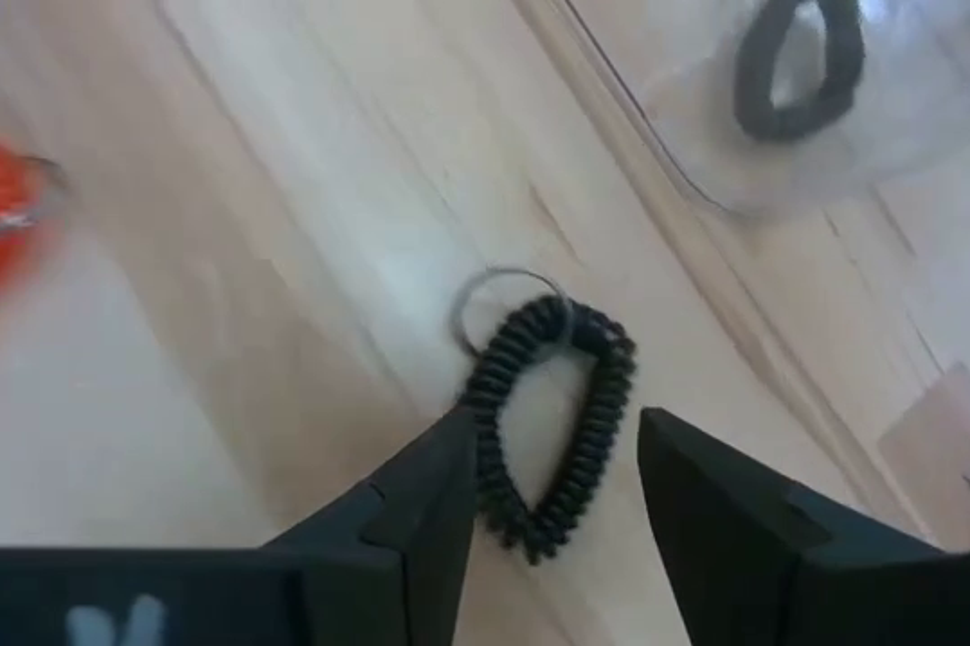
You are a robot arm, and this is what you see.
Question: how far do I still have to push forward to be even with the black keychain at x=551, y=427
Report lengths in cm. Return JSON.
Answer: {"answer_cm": 1.6}

